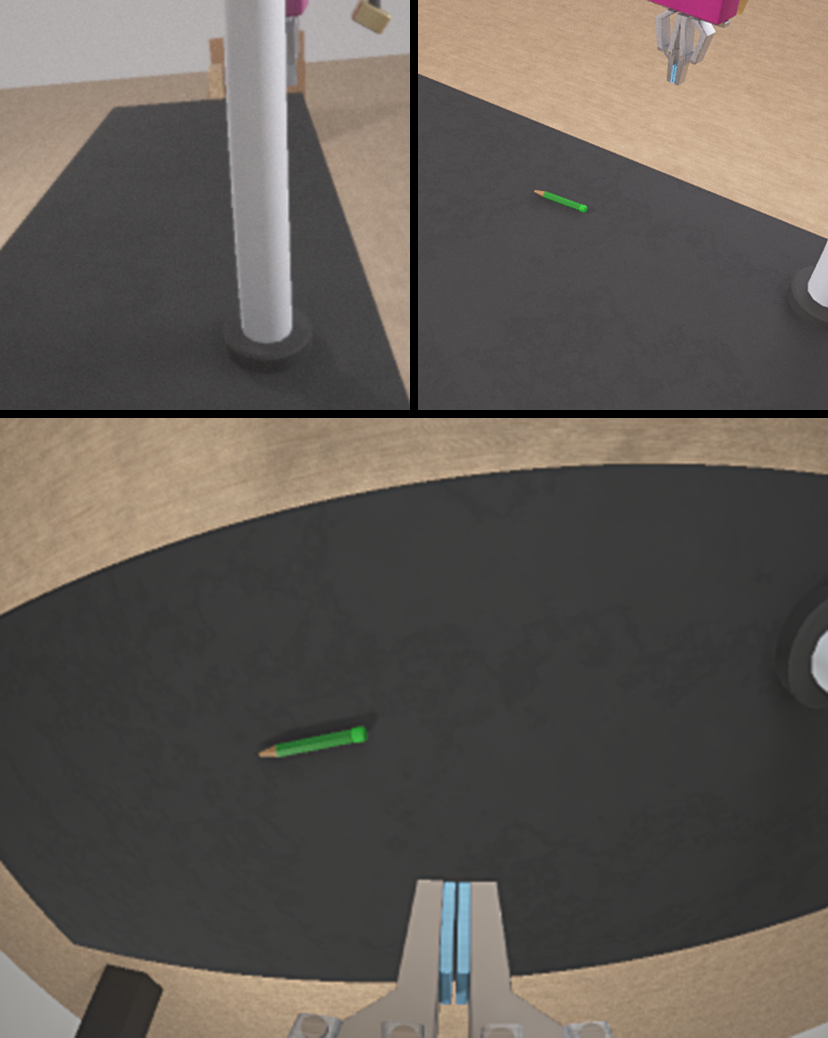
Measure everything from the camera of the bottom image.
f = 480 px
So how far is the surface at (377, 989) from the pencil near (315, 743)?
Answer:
2136 mm
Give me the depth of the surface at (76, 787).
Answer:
393 mm
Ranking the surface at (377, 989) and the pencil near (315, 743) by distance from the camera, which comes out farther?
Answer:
the surface at (377, 989)
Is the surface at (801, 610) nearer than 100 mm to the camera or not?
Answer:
no
